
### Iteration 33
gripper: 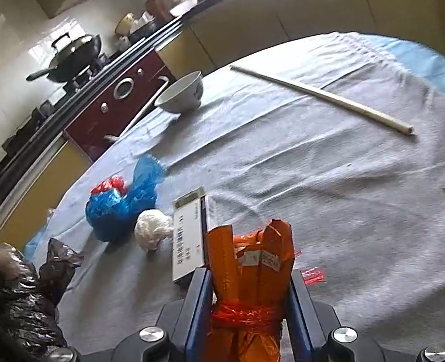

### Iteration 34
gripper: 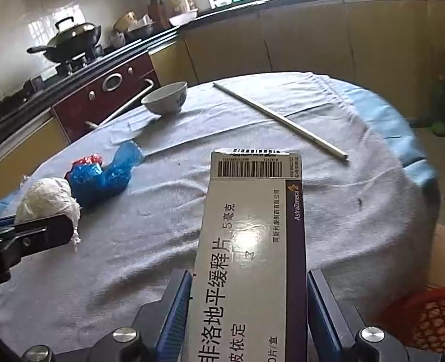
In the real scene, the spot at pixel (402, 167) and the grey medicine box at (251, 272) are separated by 24.2 centimetres, point to point.
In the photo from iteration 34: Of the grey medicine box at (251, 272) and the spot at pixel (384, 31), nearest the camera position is the grey medicine box at (251, 272).
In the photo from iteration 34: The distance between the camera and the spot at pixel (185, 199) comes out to 39.3 centimetres.
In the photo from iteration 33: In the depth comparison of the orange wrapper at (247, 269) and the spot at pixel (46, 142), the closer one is the orange wrapper at (247, 269).
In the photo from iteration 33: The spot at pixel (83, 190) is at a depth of 68.0 centimetres.
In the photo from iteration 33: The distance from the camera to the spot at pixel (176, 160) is 49.2 centimetres.
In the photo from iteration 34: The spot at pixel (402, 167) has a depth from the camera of 27.4 centimetres.
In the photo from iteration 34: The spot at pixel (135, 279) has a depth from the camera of 29.8 centimetres.
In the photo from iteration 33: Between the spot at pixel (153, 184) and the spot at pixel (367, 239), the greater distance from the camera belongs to the spot at pixel (153, 184).
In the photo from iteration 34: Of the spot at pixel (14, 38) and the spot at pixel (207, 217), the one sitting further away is the spot at pixel (14, 38).
